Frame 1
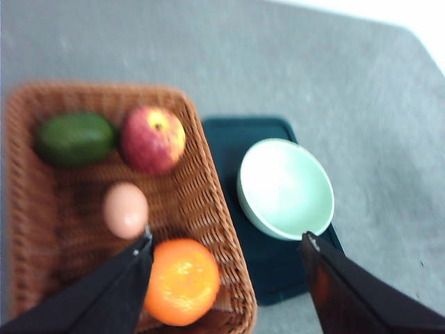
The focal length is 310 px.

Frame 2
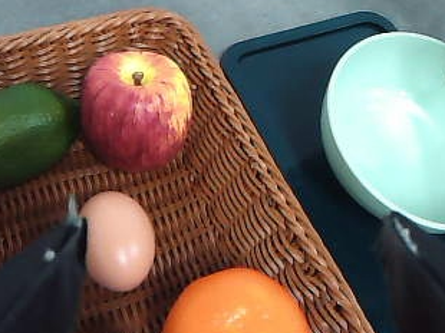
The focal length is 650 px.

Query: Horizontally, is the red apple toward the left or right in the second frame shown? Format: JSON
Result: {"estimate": "left"}
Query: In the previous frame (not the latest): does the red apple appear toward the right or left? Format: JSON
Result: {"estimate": "left"}
